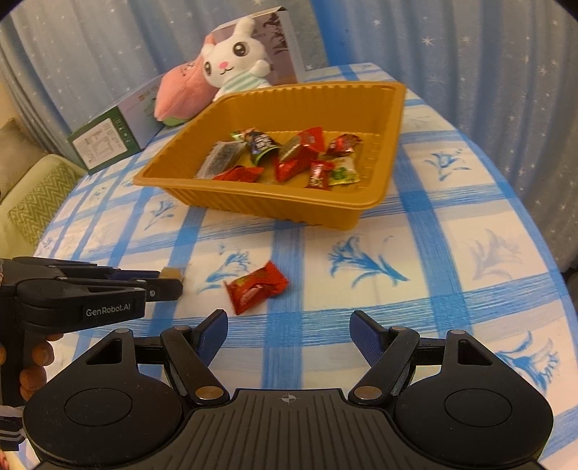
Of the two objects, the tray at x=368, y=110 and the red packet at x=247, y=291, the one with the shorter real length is the red packet.
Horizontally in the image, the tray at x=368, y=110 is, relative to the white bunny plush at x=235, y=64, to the right.
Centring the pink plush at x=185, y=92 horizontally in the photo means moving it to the right.
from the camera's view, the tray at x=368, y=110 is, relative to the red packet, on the right.
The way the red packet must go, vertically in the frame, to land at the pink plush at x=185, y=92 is up.
